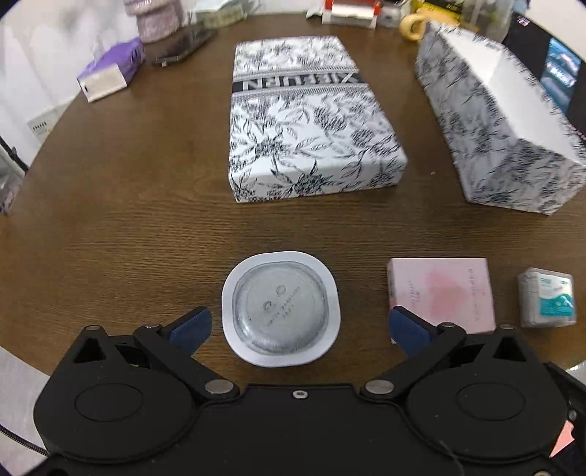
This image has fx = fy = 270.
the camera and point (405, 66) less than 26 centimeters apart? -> no
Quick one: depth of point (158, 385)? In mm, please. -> about 56 millimeters
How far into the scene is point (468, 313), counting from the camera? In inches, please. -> about 7.3 inches
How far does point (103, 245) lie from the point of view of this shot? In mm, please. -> about 232 millimeters
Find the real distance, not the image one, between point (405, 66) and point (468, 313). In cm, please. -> about 39.9 centimeters
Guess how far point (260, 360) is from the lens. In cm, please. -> about 16.6 centimeters
